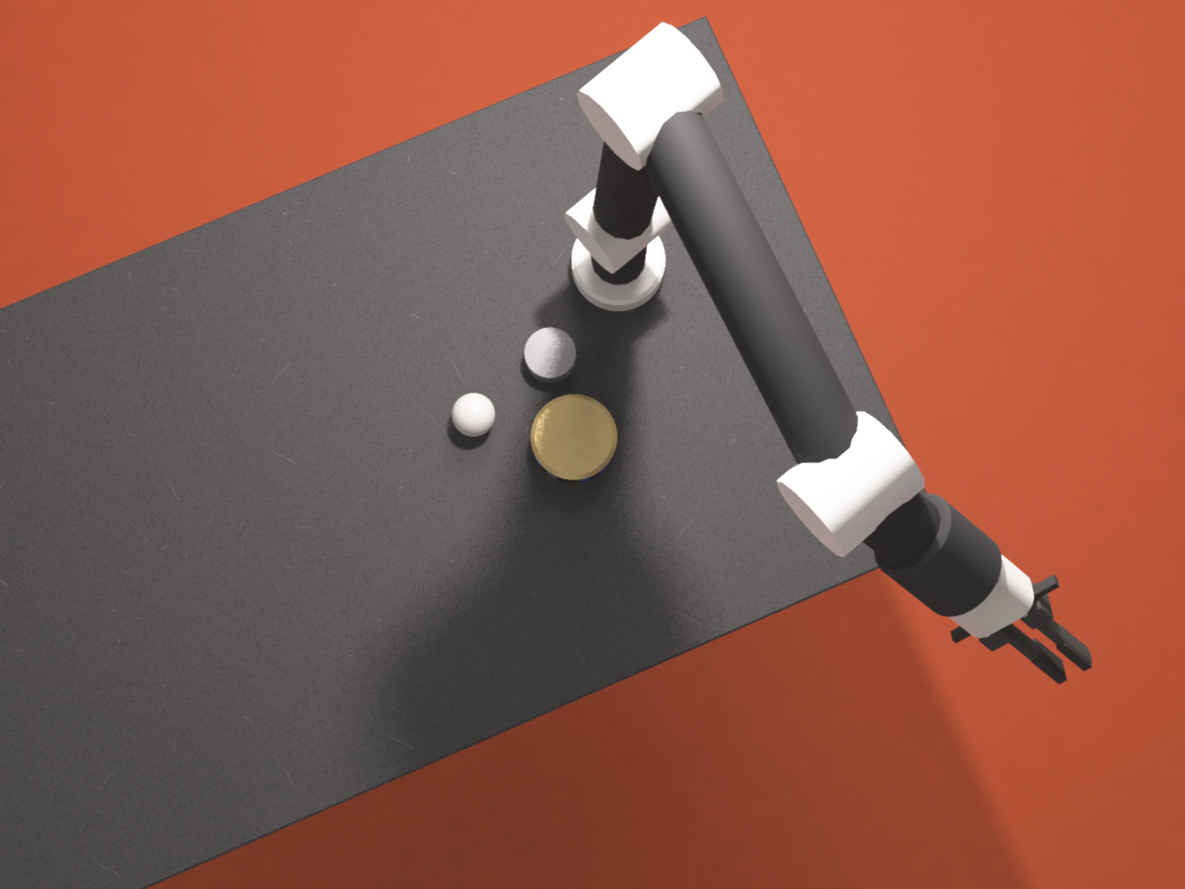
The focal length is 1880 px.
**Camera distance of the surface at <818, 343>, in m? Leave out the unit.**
1.33

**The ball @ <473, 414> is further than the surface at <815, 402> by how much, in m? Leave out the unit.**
0.53

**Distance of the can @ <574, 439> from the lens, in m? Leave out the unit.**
1.84

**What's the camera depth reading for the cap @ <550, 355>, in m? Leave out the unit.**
1.86

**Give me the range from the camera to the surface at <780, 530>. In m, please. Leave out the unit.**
1.86

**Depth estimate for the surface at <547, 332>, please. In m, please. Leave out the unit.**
1.87

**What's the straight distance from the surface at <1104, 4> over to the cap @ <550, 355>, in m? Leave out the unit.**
1.37

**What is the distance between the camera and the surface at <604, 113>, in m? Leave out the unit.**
1.31

